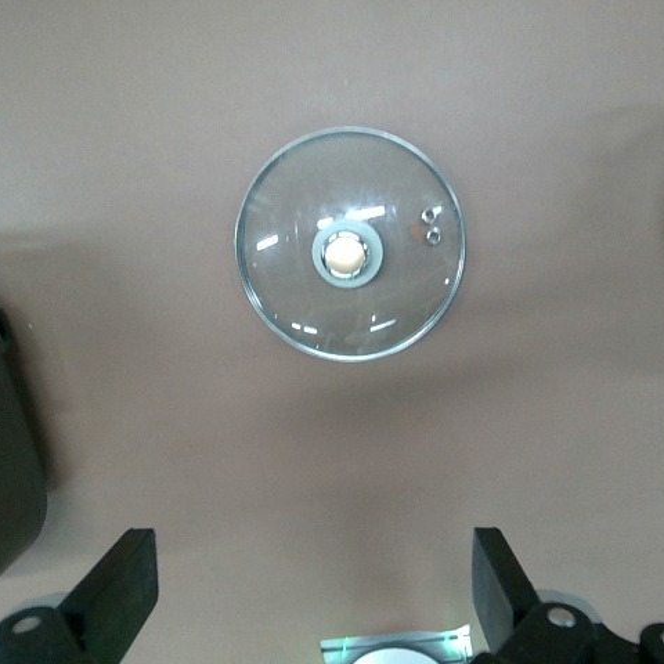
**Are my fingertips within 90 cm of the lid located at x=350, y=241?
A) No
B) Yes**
B) Yes

